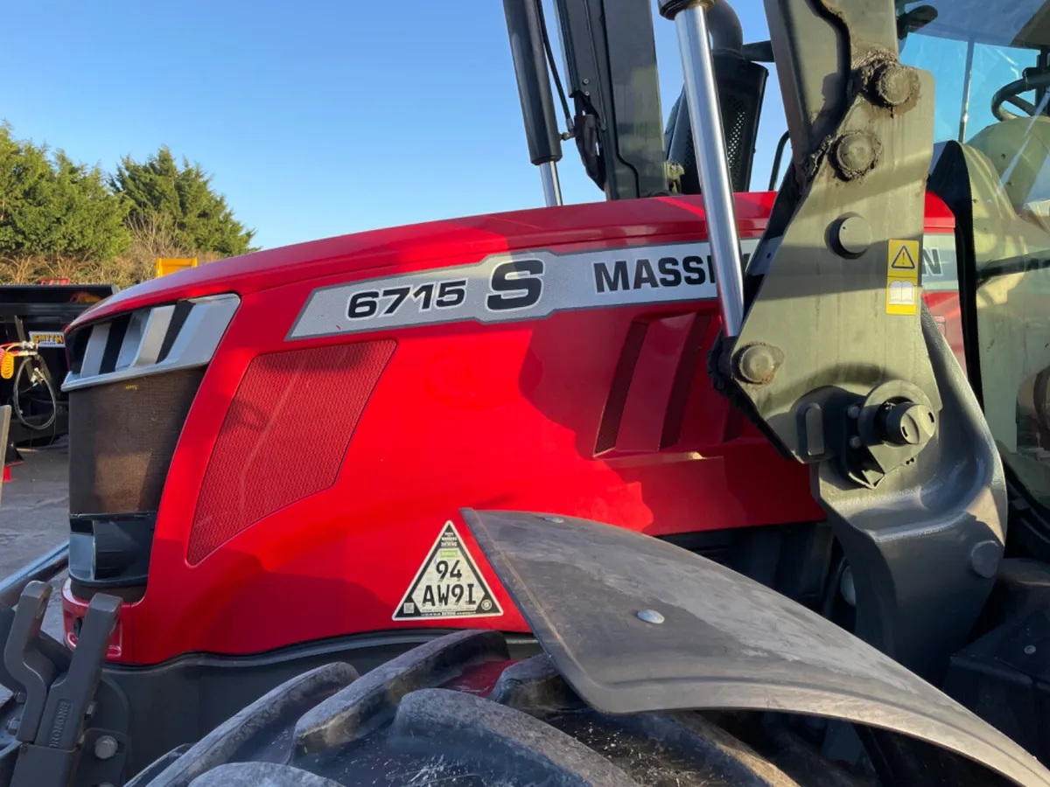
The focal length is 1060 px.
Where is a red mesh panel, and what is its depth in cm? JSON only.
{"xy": [283, 435], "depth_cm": 206.9}
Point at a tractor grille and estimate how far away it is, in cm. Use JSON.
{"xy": [131, 430], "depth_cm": 211.4}
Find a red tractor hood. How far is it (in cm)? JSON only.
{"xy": [453, 243], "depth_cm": 208.1}
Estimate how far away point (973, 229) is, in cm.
219.7
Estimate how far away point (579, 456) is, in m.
2.107
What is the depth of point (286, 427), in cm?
207.3
